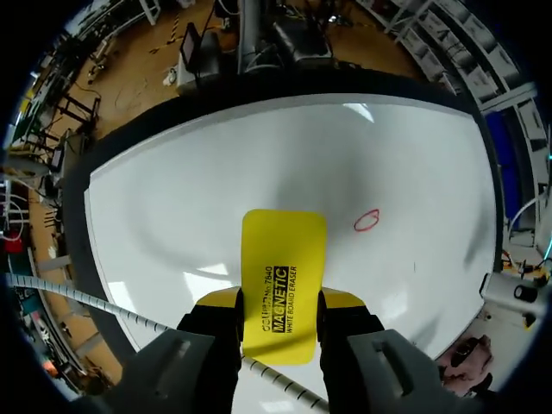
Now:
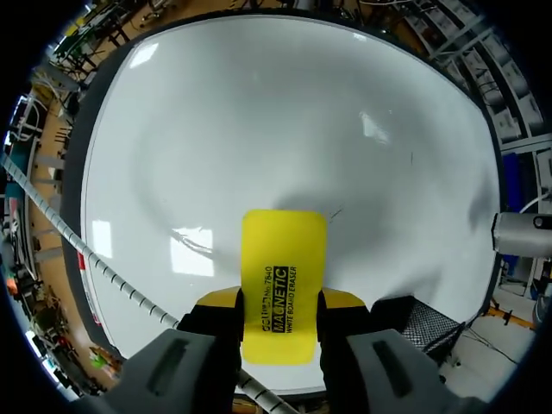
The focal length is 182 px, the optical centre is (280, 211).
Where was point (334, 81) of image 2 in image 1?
[343, 231]
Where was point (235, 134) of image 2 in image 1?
hidden
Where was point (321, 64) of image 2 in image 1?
[326, 208]
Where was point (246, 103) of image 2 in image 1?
hidden
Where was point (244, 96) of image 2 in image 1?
hidden
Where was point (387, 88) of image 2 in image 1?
[396, 199]
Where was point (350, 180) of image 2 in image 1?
hidden
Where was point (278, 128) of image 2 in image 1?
hidden
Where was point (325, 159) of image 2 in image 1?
hidden
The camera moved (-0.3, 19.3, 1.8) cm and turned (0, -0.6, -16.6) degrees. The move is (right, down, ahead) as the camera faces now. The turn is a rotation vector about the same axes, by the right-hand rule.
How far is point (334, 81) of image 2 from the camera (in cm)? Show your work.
Match in image 1: (343, 231)
Lens distortion: too large to triangulate
Depth ≈ 16.7 cm
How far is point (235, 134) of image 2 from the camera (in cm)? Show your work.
Match in image 1: hidden, so can't triangulate
Depth ≈ 16.1 cm
